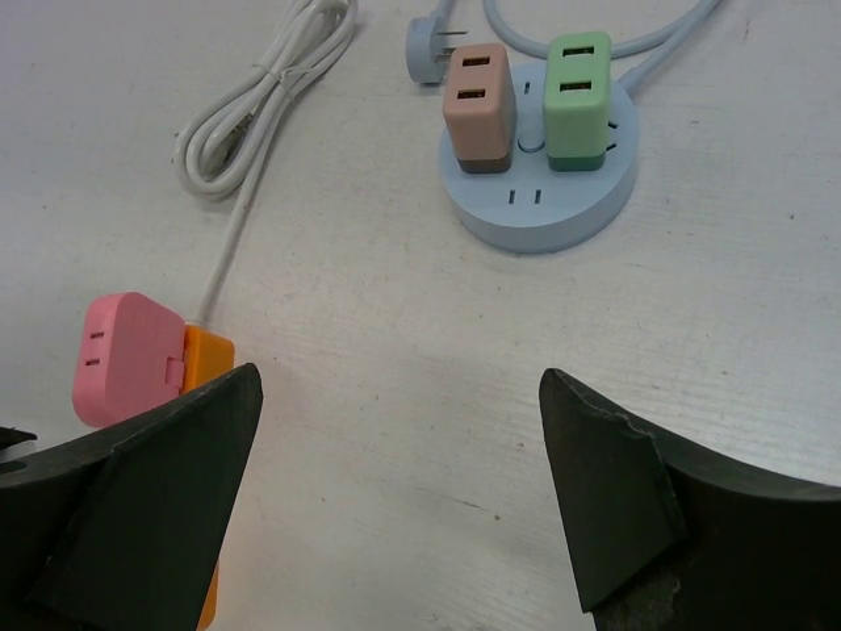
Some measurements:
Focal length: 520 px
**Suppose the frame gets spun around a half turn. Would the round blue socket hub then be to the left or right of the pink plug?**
left

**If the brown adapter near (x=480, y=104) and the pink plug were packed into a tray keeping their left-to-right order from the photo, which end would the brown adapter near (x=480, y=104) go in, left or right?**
right

